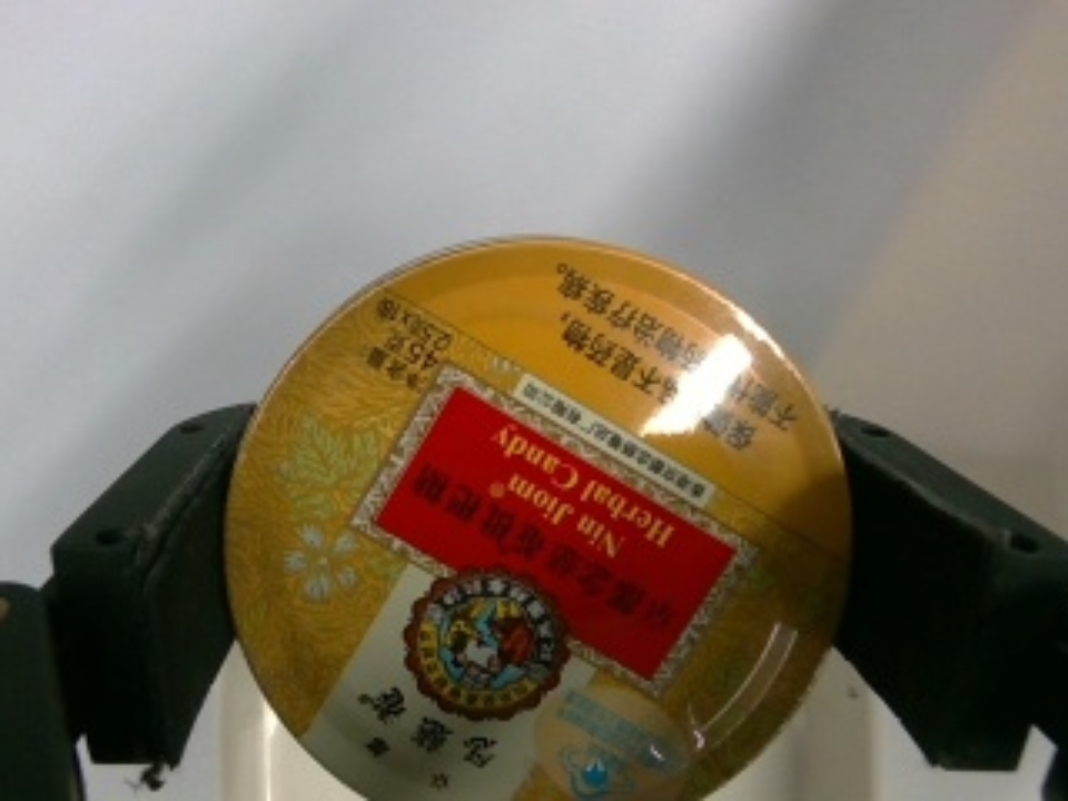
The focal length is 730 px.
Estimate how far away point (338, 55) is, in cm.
21.0
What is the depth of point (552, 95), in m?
0.21
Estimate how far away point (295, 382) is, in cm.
7.7
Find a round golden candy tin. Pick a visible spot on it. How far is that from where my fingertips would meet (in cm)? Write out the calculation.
Where the fingertips would meet: at (519, 449), depth ~ 11.4 cm
Round golden candy tin: at (539, 512), depth ~ 7.8 cm
Ahead = object depth - fingertip depth = 7.8 - 11.4 = -3.6 cm
Right of the fingertips ~ -0.1 cm
Down from the fingertips ~ 0.5 cm
Straight-line distance = sqrt(ahead**2 + right**2 + down**2) = sqrt((-3.6)**2 + (-0.1)**2 + 0.5**2) = 3.6 cm
